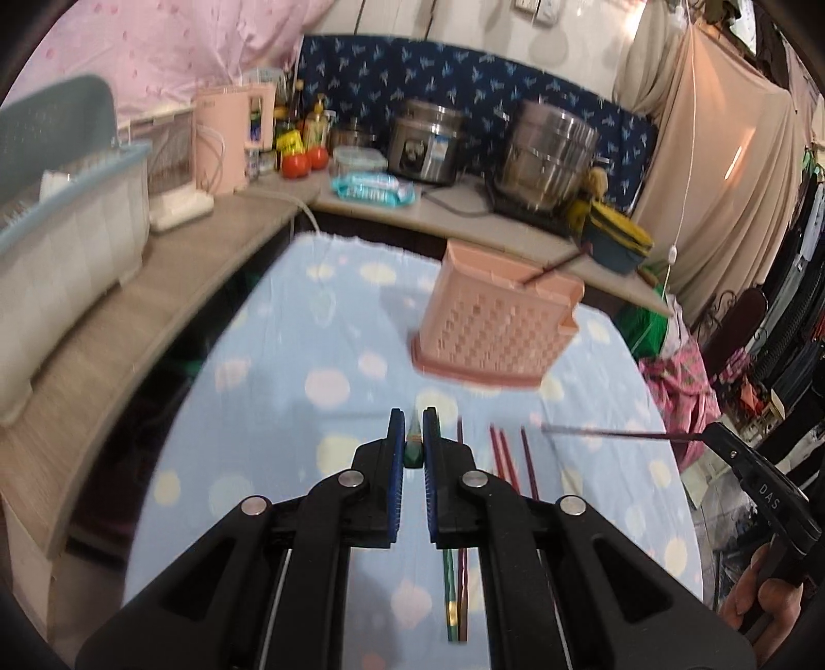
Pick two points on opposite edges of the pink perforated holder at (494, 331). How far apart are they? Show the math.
Real span ≈ 15.8 cm
Opposite edges: (480, 383), (519, 260)
Span in the image = √((519 - 480)² + (383 - 260)²) = 129 px
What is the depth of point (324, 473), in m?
0.262
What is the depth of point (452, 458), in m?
0.088
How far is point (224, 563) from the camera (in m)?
0.044
